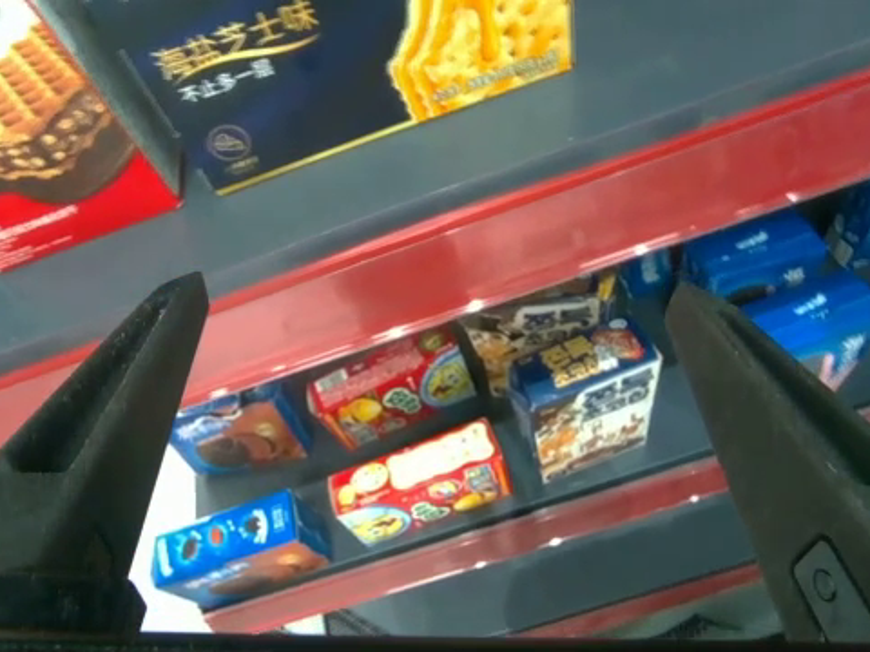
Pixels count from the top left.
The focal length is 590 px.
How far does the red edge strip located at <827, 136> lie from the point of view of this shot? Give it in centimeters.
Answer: 21.0 centimeters.
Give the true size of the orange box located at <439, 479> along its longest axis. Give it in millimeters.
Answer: 147 millimeters.
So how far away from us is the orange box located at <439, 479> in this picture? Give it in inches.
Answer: 19.6 inches.
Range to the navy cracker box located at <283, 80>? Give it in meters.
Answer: 0.221 meters.
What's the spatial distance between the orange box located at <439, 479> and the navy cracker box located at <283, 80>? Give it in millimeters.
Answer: 361 millimeters.
